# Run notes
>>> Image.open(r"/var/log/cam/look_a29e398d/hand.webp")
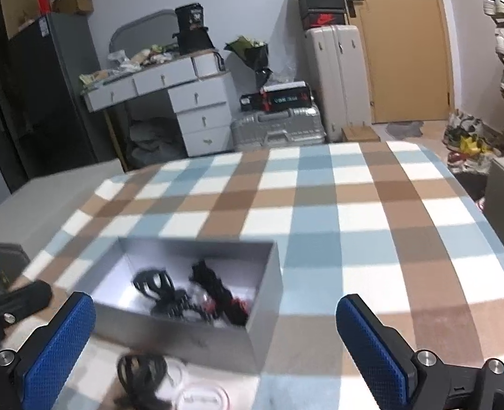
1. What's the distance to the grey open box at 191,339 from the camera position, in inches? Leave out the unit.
7.6
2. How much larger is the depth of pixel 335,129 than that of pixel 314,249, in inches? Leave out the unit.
50.0
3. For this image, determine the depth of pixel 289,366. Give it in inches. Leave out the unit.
8.0
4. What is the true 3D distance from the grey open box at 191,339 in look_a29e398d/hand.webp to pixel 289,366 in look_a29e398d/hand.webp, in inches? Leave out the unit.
3.2
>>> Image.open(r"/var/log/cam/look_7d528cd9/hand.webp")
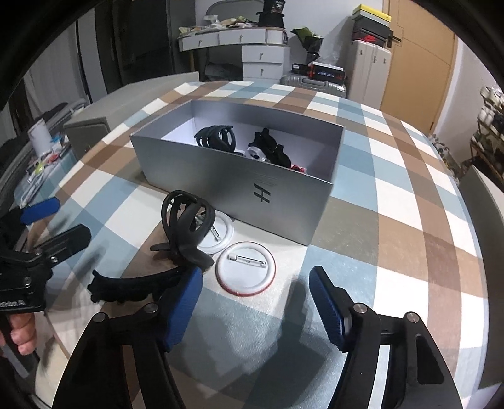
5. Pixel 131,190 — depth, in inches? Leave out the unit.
7.5
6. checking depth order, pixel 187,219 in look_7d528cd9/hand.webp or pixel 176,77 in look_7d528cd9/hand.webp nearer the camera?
pixel 187,219 in look_7d528cd9/hand.webp
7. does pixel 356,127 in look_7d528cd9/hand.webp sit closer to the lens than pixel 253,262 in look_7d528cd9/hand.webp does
No.
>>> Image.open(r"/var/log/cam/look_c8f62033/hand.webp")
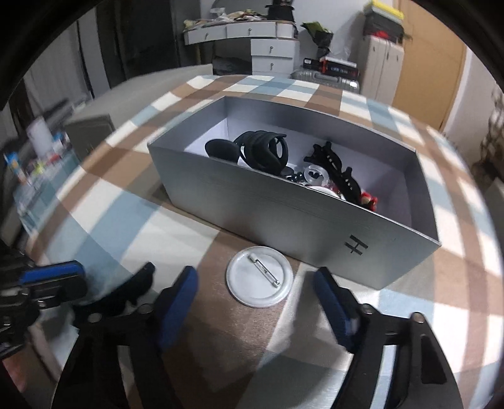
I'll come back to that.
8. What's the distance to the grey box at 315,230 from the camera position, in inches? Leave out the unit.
3.8
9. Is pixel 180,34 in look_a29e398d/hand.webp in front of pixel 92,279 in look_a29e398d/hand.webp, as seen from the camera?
No.
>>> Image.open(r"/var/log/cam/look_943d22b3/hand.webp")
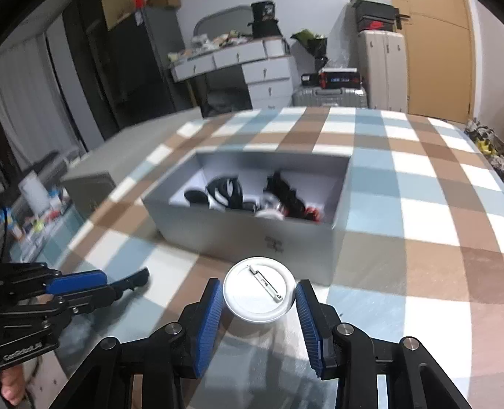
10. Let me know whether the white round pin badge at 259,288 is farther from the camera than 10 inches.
No.
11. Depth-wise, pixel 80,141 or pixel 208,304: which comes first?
pixel 208,304
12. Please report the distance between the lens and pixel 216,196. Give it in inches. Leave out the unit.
9.4
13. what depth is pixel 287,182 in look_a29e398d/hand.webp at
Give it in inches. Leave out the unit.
19.1
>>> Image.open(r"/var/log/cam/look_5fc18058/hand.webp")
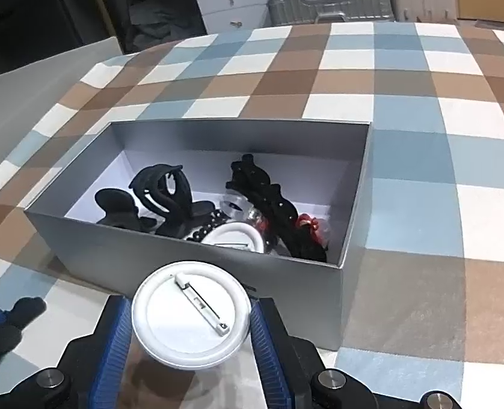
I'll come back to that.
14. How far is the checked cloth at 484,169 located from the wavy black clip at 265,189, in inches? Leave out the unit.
6.6
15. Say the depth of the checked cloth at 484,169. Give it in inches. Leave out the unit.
9.1
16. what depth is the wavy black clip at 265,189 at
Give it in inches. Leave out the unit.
8.3
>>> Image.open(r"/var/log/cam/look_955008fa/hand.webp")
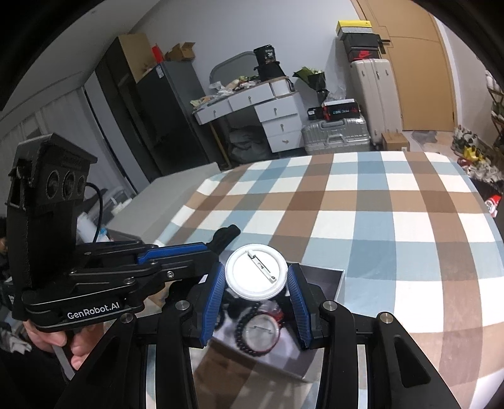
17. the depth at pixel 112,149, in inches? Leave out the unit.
91.7
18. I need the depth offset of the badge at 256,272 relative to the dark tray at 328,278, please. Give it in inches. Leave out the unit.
-1.7
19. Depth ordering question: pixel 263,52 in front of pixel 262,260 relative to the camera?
No.
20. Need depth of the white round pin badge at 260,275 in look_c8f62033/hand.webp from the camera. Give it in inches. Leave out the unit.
4.8
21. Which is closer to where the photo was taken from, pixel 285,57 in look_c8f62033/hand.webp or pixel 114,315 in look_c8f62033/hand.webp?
pixel 114,315 in look_c8f62033/hand.webp
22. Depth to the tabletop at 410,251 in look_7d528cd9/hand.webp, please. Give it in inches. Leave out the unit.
5.6
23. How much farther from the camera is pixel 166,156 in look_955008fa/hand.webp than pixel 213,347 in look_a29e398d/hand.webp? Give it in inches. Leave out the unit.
76.3
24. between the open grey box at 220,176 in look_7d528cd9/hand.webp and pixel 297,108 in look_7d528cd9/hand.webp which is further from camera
pixel 297,108 in look_7d528cd9/hand.webp
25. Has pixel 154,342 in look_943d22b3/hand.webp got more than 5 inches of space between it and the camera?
No.
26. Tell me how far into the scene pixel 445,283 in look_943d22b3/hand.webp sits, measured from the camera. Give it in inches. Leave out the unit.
5.0
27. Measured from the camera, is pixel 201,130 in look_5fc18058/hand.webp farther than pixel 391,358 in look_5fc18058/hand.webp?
Yes.
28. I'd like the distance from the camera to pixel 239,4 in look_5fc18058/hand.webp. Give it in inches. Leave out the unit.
59.2
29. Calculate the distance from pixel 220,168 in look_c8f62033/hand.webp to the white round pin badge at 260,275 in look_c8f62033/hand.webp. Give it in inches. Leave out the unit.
2.8
